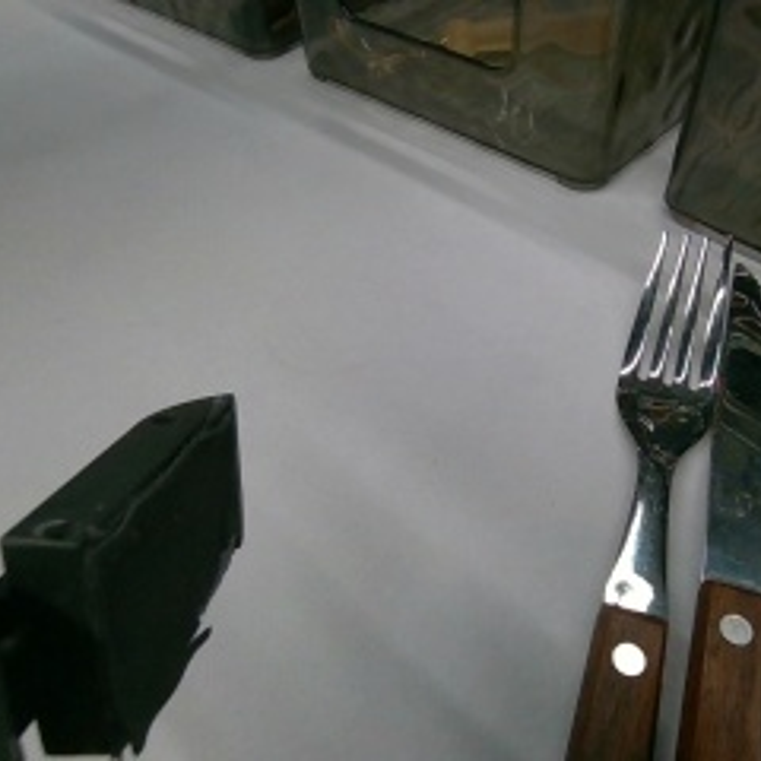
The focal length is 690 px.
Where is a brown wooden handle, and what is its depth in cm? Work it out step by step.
Location: (613, 724)
Edge pixels: (585, 682), (657, 694)
Apparent span = sqrt((657 - 585)^2 + (694 - 682)^2) = 73 px
Physical span: about 1.3 cm
Depth = focal length * physical span / apparent span = 690 * 1.3 / 73 = 12.3 cm
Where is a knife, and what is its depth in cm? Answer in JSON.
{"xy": [718, 686], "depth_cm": 12.2}
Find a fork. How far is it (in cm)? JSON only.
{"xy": [664, 378], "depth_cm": 17.6}
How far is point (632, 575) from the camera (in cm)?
14.1
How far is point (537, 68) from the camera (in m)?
0.215
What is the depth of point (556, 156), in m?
0.231
